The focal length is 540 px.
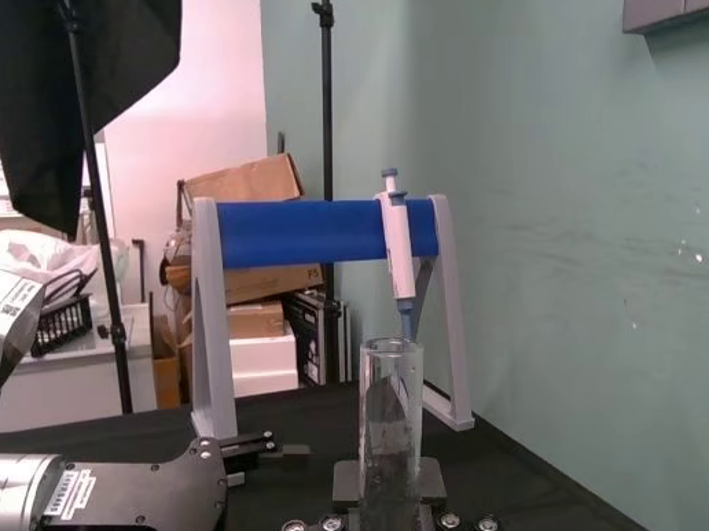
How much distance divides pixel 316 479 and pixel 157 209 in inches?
89.46

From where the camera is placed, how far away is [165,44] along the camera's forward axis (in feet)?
3.728

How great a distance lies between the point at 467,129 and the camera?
1.124 m

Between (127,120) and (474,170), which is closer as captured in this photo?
(474,170)

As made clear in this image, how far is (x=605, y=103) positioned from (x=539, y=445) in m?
0.609

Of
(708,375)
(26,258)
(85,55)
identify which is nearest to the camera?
(708,375)

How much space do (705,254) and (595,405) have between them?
307mm

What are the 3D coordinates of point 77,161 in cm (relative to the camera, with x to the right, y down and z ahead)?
(-56.0, -21.1, 109.7)

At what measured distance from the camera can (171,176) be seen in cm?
257.4

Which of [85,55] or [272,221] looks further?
[85,55]

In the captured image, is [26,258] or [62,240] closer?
[26,258]

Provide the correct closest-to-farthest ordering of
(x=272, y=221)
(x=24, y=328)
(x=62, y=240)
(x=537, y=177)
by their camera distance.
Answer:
(x=24, y=328) < (x=272, y=221) < (x=537, y=177) < (x=62, y=240)

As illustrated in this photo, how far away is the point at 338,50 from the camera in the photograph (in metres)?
1.701

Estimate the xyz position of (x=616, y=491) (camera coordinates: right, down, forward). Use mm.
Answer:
(415, 360, 838)

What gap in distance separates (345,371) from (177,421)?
45.92 inches

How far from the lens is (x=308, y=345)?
5.849 feet

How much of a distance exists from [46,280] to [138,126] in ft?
4.865

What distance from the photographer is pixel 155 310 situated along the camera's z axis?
8.358ft

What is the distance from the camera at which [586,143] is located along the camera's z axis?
841 mm

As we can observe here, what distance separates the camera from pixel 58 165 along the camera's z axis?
40.92 inches

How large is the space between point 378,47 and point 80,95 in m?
0.768

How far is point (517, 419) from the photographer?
3.444 feet

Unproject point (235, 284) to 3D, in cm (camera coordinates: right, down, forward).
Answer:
(-39.5, 6.5, 180.5)
